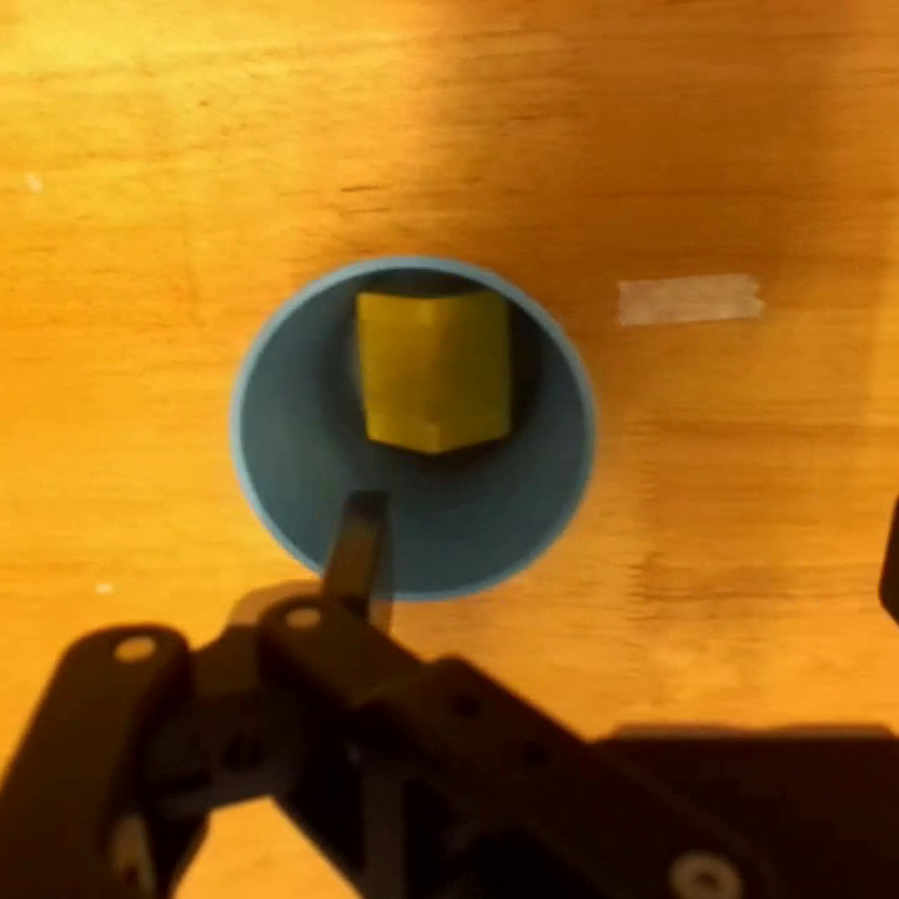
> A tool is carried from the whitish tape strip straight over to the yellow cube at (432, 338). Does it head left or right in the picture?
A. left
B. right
A.
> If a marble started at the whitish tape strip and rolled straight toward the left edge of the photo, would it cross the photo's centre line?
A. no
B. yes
B.
